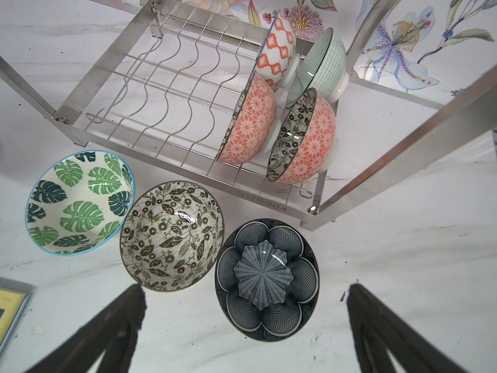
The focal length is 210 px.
The sideways direction that takes the gripper toward the green leaf bowl at x=80, y=200 is left.
To place the green leaf bowl at x=80, y=200 at the dark blue bowl at x=265, y=280, the robot would have to move it horizontally to the right in the image.
The vertical direction in the picture that takes the green leaf bowl at x=80, y=200 to the dark blue bowl at x=265, y=280 is down.
The vertical direction in the picture that takes the dark blue bowl at x=265, y=280 to the pale green bowl at x=321, y=64 is up.
